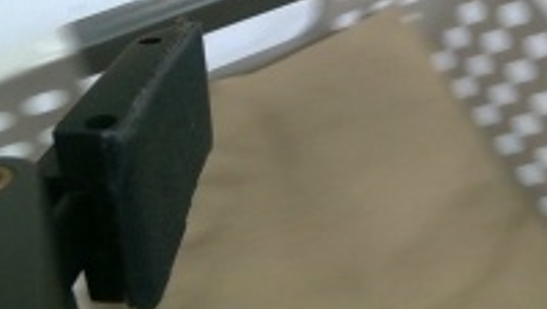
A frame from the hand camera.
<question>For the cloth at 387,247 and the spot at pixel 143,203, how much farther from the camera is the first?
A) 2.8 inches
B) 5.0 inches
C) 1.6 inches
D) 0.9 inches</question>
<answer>B</answer>
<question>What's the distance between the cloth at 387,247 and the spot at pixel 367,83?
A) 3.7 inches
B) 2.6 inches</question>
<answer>B</answer>
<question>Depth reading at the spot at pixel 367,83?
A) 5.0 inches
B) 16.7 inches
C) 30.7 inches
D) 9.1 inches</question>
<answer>D</answer>
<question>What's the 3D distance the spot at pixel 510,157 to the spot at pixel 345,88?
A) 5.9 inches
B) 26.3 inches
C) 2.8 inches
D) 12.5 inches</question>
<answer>C</answer>
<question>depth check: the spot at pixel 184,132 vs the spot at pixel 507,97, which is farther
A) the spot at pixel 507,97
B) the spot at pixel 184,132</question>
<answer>A</answer>
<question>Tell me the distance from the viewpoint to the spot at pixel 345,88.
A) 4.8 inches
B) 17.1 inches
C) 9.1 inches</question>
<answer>C</answer>
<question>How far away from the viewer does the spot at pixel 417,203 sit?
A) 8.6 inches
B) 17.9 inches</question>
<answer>A</answer>
